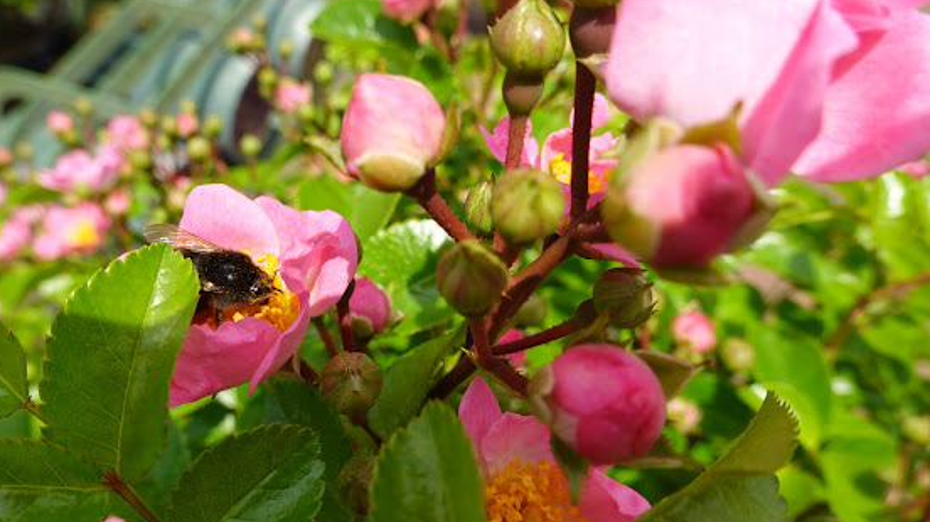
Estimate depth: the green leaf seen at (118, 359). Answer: 11.9 centimetres
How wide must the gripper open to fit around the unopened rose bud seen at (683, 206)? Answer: 1.7 centimetres
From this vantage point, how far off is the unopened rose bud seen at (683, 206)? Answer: 9.5 centimetres
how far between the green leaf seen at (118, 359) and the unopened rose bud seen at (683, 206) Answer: 7.2 centimetres
